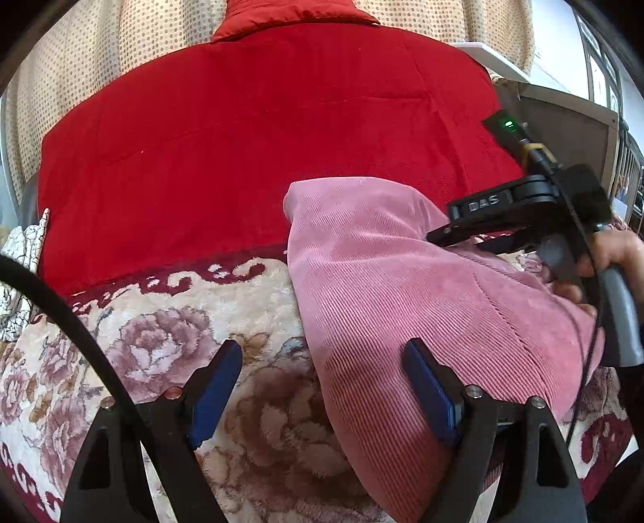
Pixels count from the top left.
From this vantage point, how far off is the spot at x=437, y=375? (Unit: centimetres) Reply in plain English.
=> The depth of the spot at x=437, y=375 is 8.3 cm.
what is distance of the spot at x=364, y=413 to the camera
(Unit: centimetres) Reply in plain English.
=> The spot at x=364, y=413 is at a depth of 10.6 cm.
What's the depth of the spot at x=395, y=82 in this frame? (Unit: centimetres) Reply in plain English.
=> From the lens, the spot at x=395, y=82 is about 37.8 cm away.
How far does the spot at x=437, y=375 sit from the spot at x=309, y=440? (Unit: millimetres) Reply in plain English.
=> In the real scene, the spot at x=309, y=440 and the spot at x=437, y=375 are separated by 101 mm, point to point.
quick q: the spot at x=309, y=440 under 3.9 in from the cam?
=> No.
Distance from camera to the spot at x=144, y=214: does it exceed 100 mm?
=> Yes.
